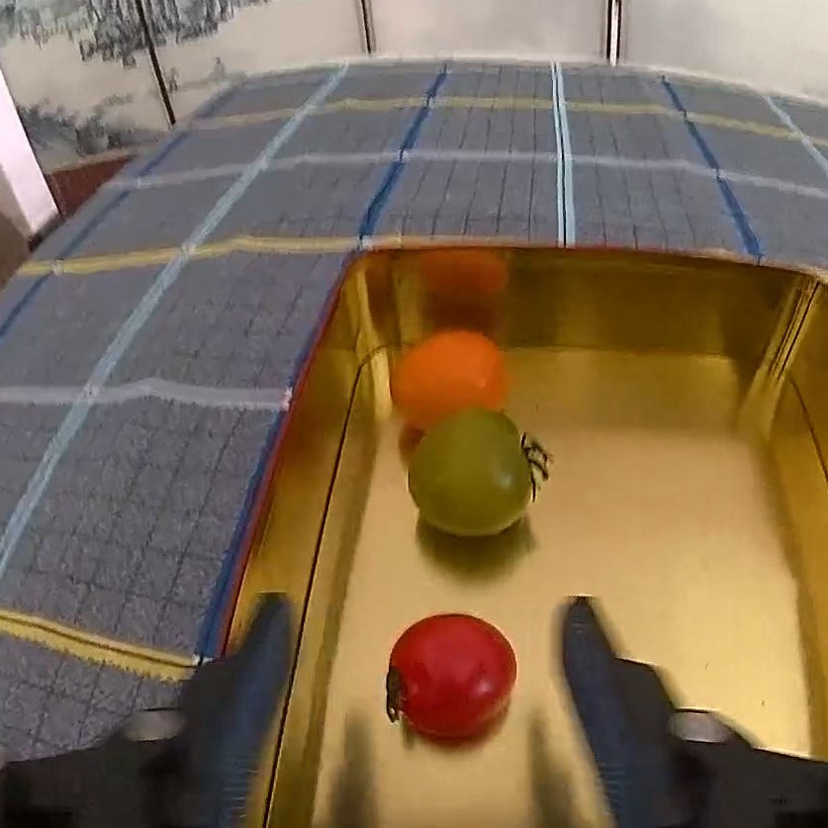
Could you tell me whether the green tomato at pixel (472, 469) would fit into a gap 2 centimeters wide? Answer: no
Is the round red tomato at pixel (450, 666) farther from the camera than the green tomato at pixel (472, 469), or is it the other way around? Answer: the green tomato
